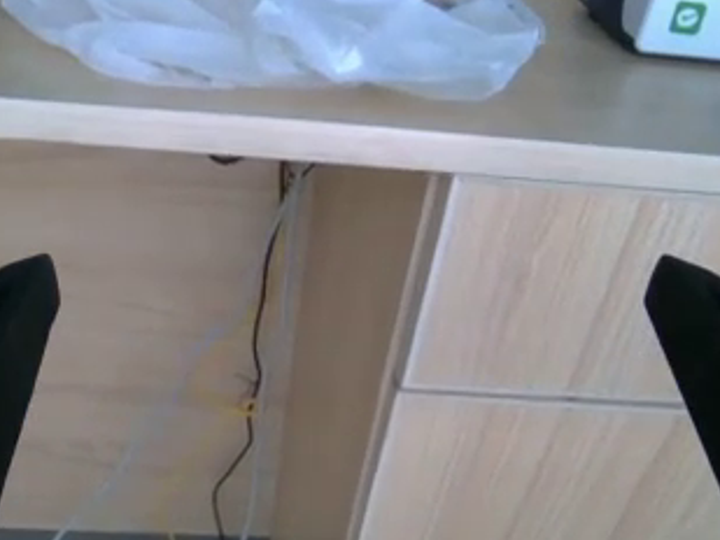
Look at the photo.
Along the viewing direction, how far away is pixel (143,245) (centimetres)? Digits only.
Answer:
83.0
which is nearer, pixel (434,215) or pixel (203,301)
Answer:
pixel (434,215)
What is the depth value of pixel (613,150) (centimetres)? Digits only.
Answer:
34.1
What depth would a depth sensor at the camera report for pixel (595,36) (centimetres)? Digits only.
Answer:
45.6
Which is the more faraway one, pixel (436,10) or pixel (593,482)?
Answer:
pixel (593,482)
